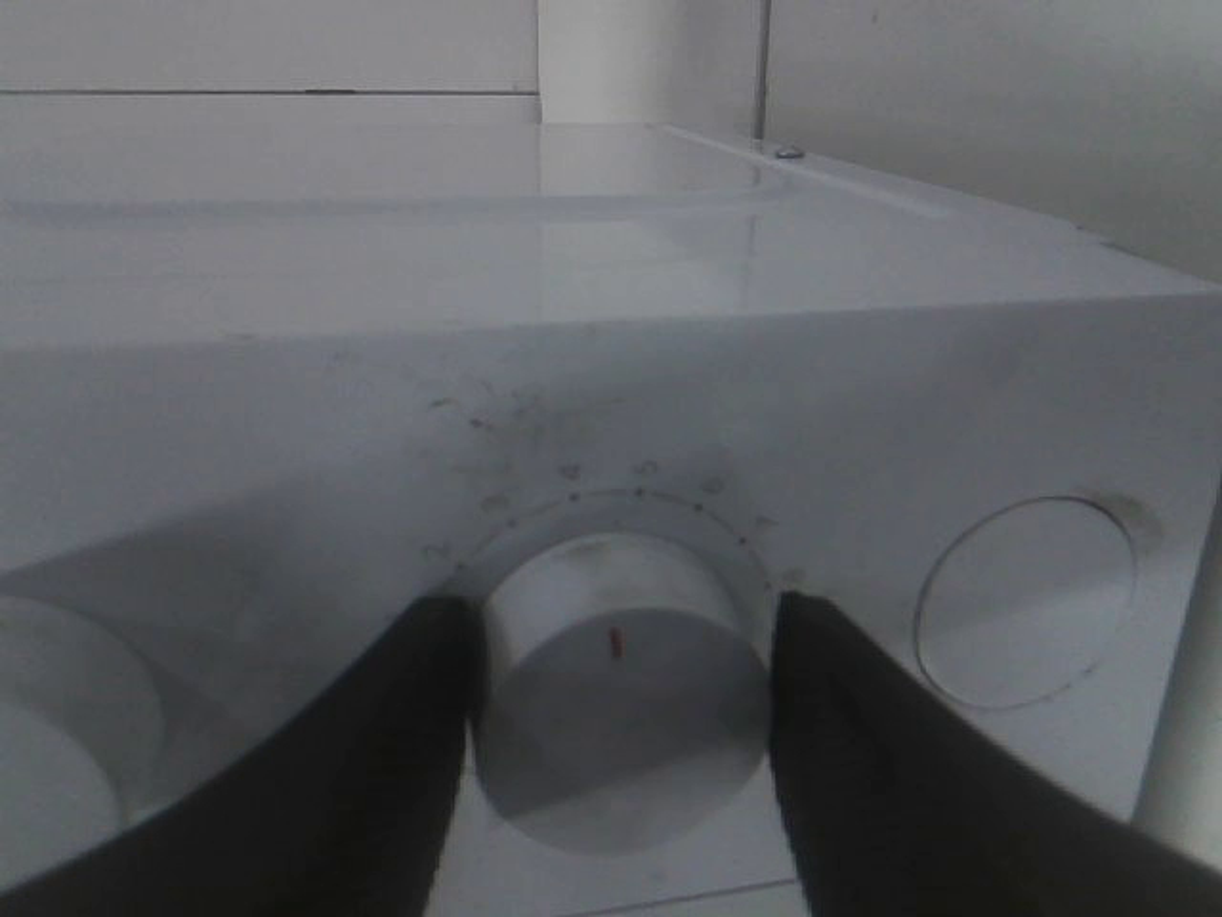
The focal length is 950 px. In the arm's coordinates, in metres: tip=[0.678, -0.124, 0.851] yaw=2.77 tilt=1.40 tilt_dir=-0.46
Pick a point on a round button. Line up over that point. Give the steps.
Round button: pixel (1022, 602)
Spot straight below the gripper: (612, 668)
Gap right in the image ≈ -0.008 m (measured parallel to the ground, though from here the point appears right of the landing spot)
Gap up in the image ≈ 0.000 m
Image right, in the arm's axes = (cos(yaw), sin(yaw)) = (cos(2.77), sin(2.77)) = (-0.932, 0.363)
Image up, in the arm's axes = (-sin(yaw), cos(yaw)) = (-0.363, -0.932)
Move = gap right × image right + gap up × image up = -0.008 × (-0.932, 0.363) + 0.000 × (-0.363, -0.932) = (0.007, -0.003) m
Goal = tip + move = (0.678, -0.124) + (0.007, -0.003) = (0.685, -0.127) m
Length of the move = √(0.007² + (-0.003)²) = 0.008 m
Lined up to begin with (within 0.02 m)? 0.008 < 0.02, so yes
